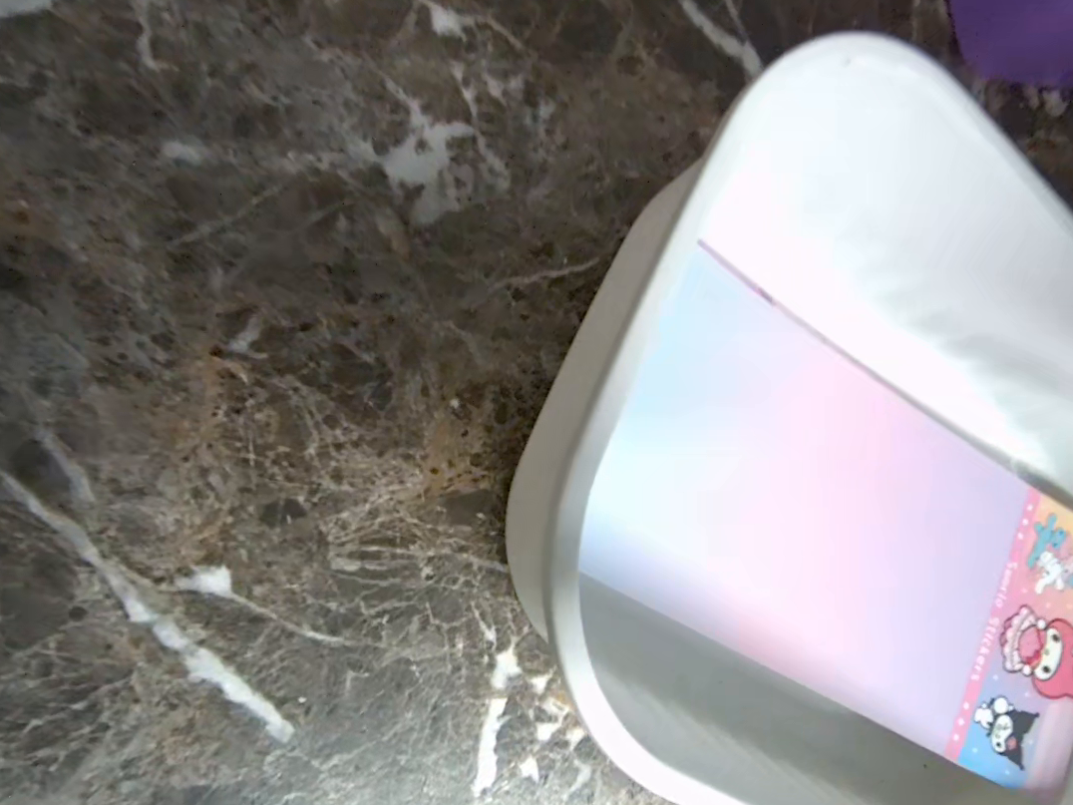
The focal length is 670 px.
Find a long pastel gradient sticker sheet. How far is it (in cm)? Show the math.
Pixel: (795, 515)
Edges: (793, 680), (928, 414)
Span in pixels = √((928 - 793)² + (680 - 414)²) = 298 px
Real span ≈ 10.6 cm
Distance from the camera = focal length × real span / span in pixels = 670 × 10.6 / 298 = 23.8 cm
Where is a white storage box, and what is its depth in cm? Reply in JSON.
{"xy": [862, 187], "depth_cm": 18.0}
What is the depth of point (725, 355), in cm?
21.5
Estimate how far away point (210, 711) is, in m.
0.162
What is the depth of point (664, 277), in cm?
12.2
